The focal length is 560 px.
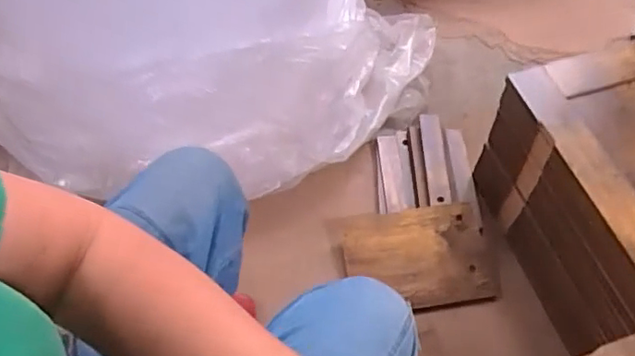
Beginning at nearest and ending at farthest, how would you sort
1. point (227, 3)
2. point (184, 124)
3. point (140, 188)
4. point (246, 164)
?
point (140, 188), point (227, 3), point (184, 124), point (246, 164)

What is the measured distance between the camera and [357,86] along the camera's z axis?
1205 millimetres

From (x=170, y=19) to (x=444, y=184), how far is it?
580 mm

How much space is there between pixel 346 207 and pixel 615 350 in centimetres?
53.6

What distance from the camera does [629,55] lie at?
2.930 ft

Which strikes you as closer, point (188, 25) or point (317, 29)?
point (188, 25)

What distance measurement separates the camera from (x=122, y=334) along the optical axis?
1.045ft

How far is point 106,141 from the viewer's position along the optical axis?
95.7cm

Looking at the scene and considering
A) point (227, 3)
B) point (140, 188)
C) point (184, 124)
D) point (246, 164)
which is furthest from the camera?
point (246, 164)

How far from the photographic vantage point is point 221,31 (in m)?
0.875

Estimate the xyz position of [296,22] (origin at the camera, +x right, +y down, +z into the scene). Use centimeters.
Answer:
(-3.5, -26.4, 95.0)

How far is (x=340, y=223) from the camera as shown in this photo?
40.87 inches

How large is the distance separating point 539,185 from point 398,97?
44.5 centimetres

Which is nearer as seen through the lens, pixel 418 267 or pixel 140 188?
pixel 140 188

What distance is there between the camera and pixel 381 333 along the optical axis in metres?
0.534

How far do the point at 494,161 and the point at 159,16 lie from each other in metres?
0.636

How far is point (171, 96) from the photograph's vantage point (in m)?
0.919

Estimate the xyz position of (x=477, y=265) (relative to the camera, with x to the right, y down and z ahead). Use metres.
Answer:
(0.285, 0.155, 0.993)

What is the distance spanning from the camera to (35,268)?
0.310 metres

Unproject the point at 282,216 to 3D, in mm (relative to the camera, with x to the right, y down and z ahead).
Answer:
(-65, 72, 1054)

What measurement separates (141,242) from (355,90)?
908 millimetres

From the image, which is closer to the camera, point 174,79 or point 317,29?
point 174,79

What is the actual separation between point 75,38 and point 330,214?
52.8 cm
